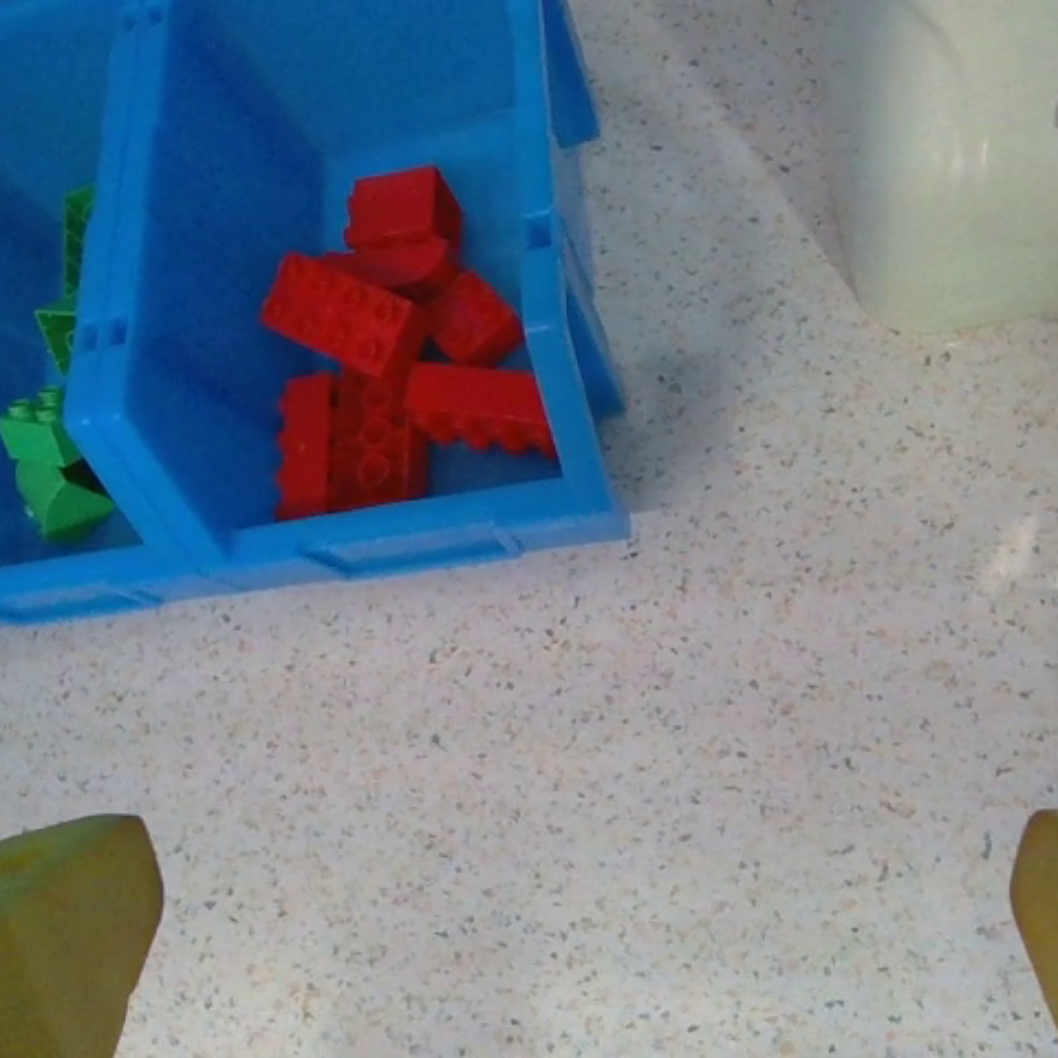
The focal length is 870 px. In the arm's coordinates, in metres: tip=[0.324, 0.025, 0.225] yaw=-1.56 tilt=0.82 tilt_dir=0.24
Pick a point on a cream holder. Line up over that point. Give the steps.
Cream holder: at (1030, 157)
Spot straight below the gripper: (736, 843)
Offset right in the image ~ 0.099 m
Offset up in the image ~ 0.173 m
Image right, in the arm's axes = (cos(yaw), sin(yaw)) = (cos(-1.56), sin(-1.56)) = (0.011, -1.000)
Image up, in the arm's axes = (-sin(yaw), cos(yaw)) = (1.000, 0.011)
Move = offset right * image right + offset up * image up = 0.099 * (0.011, -1.000) + 0.173 * (1.000, 0.011) = (0.174, -0.097) m
New position = tip + move = (0.324, 0.025) + (0.174, -0.097) = (0.498, -0.072) m
Length of the move = sqrt(0.174**2 + (-0.097)**2) = 0.199 m
Lined up to begin with (within 0.02 m)? 0.199 >= 0.02, so no
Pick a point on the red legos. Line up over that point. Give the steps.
Red legos: at (404, 366)
Spot straight below the gripper: (736, 843)
Offset right in the image ~ -0.112 m
Offset up in the image ~ 0.175 m
Image right, in the arm's axes = (cos(yaw), sin(yaw)) = (cos(-1.56), sin(-1.56)) = (0.011, -1.000)
Image up, in the arm's axes = (-sin(yaw), cos(yaw)) = (1.000, 0.011)
Move = offset right * image right + offset up * image up = -0.112 * (0.011, -1.000) + 0.175 * (1.000, 0.011) = (0.174, 0.114) m
New position = tip + move = (0.324, 0.025) + (0.174, 0.114) = (0.498, 0.139) m
Length of the move = sqrt(0.174**2 + 0.114**2) = 0.208 m
Lined up to begin with (within 0.02 m)? 0.208 >= 0.02, so no
